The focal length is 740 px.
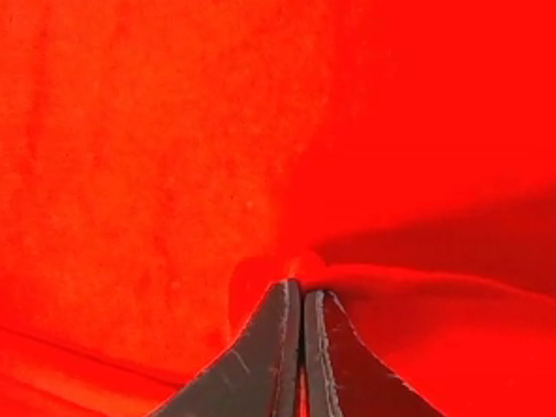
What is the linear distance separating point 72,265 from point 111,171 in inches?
2.51

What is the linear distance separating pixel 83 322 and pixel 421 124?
218mm

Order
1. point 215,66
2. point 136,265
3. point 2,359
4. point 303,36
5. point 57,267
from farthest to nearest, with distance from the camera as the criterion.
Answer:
point 2,359, point 57,267, point 136,265, point 215,66, point 303,36

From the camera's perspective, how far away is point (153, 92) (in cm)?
29.7

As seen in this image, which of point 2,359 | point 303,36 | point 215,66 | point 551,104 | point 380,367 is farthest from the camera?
point 2,359

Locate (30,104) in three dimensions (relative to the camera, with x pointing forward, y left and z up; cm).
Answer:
(34.5, 11.3, 4.8)

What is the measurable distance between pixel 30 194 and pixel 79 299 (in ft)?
0.186

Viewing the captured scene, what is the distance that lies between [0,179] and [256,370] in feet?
1.030

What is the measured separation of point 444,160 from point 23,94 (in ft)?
0.686

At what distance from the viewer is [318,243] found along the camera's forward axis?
0.883 feet

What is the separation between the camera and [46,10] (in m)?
0.320

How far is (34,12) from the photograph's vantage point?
325 millimetres

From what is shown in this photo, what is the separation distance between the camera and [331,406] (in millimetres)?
85

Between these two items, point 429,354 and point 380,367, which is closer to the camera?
point 380,367

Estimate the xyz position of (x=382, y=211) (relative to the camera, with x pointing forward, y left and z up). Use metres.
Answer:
(0.250, -0.035, -0.001)

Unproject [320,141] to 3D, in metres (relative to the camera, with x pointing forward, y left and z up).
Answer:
(0.257, -0.015, 0.023)

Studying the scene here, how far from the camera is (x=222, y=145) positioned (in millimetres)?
284

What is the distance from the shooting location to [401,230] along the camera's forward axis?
247mm

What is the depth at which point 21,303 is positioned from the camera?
40.0 centimetres

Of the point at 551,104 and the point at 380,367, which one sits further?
the point at 551,104

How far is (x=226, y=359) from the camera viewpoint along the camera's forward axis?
102 millimetres

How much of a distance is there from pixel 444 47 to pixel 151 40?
0.122m

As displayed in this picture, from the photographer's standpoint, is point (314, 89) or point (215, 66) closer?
point (314, 89)
